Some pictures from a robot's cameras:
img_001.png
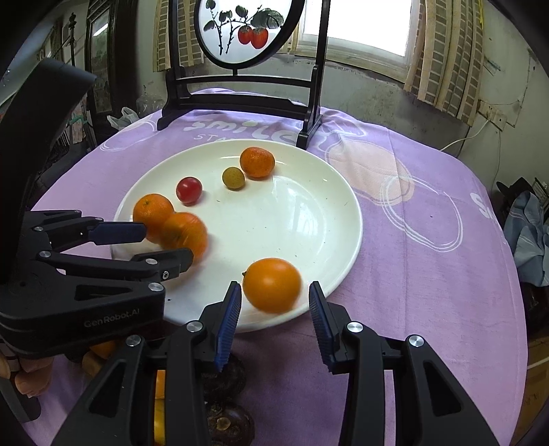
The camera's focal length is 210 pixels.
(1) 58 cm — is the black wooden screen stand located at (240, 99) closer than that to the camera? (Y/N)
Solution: Y.
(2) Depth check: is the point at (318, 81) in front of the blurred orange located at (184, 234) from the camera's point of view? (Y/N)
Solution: N.
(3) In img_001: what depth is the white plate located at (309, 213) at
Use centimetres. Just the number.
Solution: 22.6
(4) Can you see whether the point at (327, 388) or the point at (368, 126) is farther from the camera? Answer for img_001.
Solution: point at (368, 126)
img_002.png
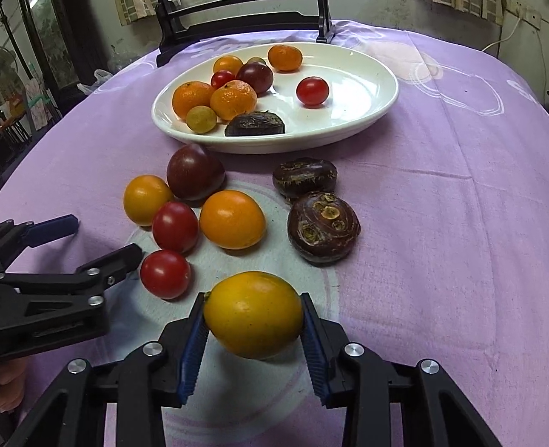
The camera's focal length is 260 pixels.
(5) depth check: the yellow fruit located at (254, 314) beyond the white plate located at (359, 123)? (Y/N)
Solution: N.
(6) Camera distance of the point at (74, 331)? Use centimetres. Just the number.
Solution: 9.0
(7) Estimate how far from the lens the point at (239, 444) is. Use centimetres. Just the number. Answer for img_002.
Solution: 9.1
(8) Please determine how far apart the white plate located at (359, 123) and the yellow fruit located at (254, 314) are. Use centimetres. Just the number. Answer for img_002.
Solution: 14.4
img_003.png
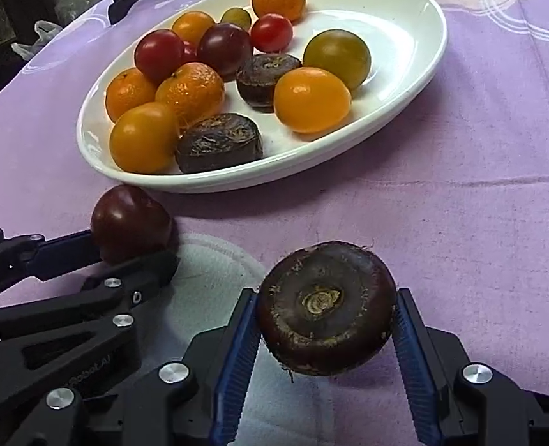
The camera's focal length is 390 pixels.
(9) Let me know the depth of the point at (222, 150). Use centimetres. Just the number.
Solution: 17.8
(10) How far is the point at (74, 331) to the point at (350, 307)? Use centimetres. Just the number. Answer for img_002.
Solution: 14.1
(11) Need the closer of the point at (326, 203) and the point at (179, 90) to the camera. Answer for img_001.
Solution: point at (326, 203)
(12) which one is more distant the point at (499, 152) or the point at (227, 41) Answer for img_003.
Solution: point at (227, 41)
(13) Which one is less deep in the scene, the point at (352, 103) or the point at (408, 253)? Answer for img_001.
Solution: point at (408, 253)
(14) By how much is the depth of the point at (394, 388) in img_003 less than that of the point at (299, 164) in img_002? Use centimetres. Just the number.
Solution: 3.9
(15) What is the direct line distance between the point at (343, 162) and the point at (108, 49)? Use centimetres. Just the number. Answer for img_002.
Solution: 173.4
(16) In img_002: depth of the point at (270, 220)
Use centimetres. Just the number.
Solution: 17.0
